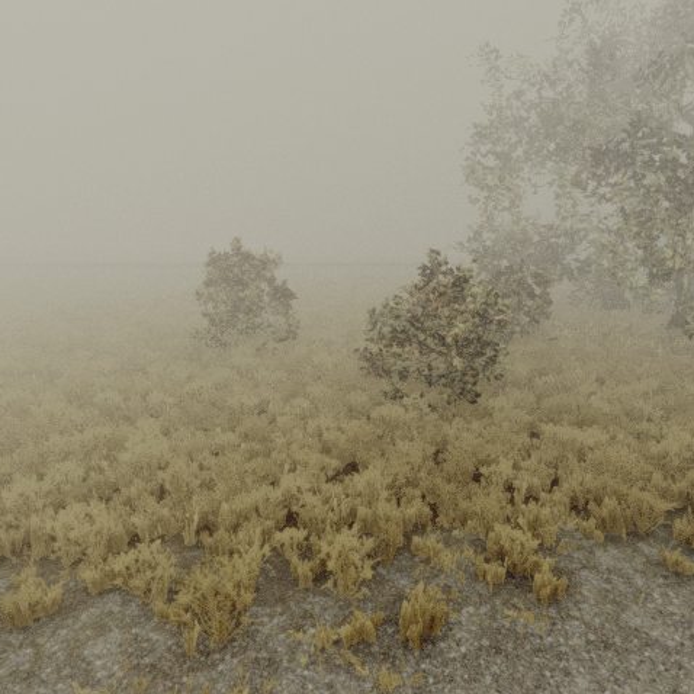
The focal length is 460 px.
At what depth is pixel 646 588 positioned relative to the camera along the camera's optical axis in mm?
4715

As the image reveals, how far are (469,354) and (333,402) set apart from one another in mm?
2876

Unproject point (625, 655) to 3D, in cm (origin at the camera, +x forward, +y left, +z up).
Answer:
(394, -245, -272)

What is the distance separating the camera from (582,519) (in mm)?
6061

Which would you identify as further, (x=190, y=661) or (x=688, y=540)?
(x=688, y=540)

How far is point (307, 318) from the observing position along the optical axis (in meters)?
18.0

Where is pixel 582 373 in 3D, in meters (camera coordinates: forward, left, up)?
(10.82, -5.52, -0.65)

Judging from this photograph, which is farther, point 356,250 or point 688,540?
point 356,250

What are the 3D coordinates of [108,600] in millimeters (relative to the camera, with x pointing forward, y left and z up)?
(4564, 2407, -2562)

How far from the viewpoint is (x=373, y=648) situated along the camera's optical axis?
401cm

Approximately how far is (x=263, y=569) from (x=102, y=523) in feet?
6.29

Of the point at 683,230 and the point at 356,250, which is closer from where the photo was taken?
the point at 683,230

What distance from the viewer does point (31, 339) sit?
13780 mm

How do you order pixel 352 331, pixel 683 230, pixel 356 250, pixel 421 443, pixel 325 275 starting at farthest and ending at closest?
pixel 356 250, pixel 325 275, pixel 352 331, pixel 683 230, pixel 421 443

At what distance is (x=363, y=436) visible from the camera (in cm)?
748

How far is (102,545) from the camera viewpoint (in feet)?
16.9

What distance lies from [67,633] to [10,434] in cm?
496

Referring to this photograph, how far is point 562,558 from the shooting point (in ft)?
17.0

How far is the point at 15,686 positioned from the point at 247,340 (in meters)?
10.5

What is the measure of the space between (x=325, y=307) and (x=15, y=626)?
18.3 m

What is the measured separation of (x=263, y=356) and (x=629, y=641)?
10444 millimetres

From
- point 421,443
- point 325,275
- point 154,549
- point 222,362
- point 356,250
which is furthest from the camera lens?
point 356,250
